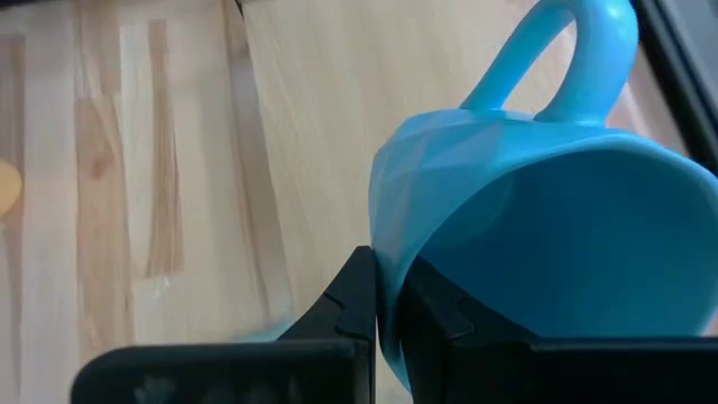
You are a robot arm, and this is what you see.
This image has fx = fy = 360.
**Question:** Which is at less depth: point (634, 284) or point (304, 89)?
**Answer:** Point (634, 284) is the nearer one.

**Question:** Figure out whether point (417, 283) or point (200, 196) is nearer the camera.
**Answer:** Point (417, 283) is nearer the lens.

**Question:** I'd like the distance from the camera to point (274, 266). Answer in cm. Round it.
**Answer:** It's 28 cm away.

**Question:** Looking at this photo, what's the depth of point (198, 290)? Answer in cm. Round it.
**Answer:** 28 cm or so.

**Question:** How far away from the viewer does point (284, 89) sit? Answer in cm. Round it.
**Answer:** Point (284, 89) sits about 26 cm away.

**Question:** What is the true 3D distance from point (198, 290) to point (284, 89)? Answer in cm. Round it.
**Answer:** It's about 16 cm.

